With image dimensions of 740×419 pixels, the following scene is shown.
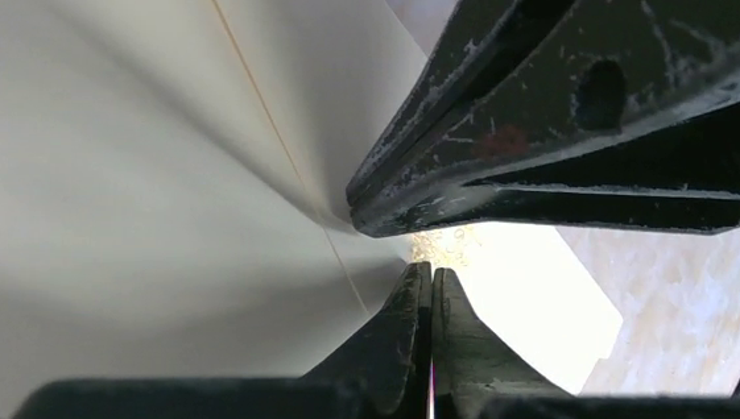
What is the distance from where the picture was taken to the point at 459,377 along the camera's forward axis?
75mm

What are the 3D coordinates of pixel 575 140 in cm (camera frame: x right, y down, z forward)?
(2.5, -0.8, 6.7)

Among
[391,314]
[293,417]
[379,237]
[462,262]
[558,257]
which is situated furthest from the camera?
[558,257]

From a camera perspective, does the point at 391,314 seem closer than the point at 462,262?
Yes

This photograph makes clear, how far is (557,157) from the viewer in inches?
2.92

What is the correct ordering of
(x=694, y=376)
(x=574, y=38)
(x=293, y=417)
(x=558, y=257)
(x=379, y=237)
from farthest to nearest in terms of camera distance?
(x=694, y=376) → (x=558, y=257) → (x=379, y=237) → (x=574, y=38) → (x=293, y=417)

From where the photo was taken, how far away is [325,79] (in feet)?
0.419

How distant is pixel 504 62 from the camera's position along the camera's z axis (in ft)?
0.276

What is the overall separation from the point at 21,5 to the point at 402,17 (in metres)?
0.076

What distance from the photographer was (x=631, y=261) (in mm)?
221

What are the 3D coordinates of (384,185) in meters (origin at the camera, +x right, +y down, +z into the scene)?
(0.003, -0.005, 0.115)

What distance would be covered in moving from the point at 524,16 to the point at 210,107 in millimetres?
65

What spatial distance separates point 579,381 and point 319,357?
0.123 metres

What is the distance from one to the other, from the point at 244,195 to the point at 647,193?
3.12 inches

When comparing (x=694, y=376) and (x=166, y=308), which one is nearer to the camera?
(x=166, y=308)

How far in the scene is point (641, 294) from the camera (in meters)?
0.231

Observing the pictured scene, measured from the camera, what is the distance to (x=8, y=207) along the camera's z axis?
0.100 m

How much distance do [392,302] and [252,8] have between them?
64 millimetres

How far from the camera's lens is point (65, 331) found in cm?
10.9

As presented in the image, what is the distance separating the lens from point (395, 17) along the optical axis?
0.441ft

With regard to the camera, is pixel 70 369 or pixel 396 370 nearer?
pixel 396 370

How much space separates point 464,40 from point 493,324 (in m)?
0.114

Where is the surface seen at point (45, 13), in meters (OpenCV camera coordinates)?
(-0.052, -0.032, 0.097)
